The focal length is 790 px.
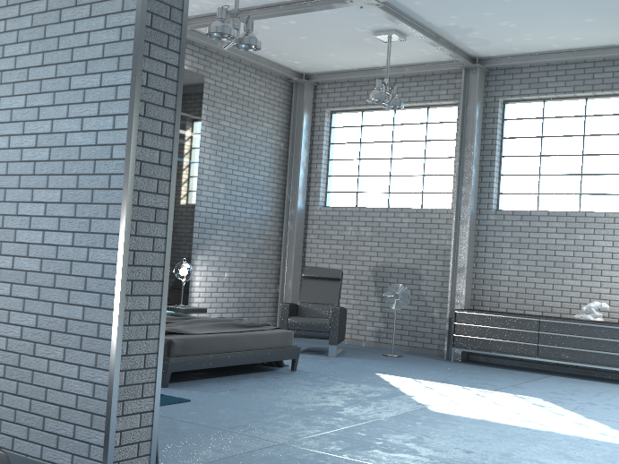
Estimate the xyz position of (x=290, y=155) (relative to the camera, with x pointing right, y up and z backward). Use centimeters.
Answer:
(-28, 116, -1211)

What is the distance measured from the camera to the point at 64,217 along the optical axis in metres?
4.05

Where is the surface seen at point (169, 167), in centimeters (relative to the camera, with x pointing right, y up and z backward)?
(-70, 32, -401)

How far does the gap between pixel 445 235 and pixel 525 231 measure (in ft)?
3.72

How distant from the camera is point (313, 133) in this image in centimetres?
1224

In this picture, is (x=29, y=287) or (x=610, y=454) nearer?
(x=29, y=287)

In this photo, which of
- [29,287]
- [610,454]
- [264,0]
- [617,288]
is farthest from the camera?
[617,288]

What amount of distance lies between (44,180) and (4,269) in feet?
1.80

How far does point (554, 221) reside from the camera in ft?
32.6

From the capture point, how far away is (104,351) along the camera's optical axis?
3.82 metres

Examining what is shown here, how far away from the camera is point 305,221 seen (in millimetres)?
12202

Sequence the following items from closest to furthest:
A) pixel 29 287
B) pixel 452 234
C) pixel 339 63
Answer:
pixel 29 287, pixel 452 234, pixel 339 63

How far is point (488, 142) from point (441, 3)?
2640mm

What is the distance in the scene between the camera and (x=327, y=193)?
40.0 feet

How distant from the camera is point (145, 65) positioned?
3.86 metres

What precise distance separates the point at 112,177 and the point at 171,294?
638 centimetres

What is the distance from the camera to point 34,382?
4.10 m

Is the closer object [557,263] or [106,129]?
[106,129]

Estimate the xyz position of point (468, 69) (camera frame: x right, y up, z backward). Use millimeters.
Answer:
(2118, 2171, -10565)

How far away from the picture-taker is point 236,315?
448 inches

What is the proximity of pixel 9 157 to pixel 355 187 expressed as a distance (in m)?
7.95

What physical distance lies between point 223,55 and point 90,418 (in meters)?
7.86

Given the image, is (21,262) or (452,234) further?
(452,234)
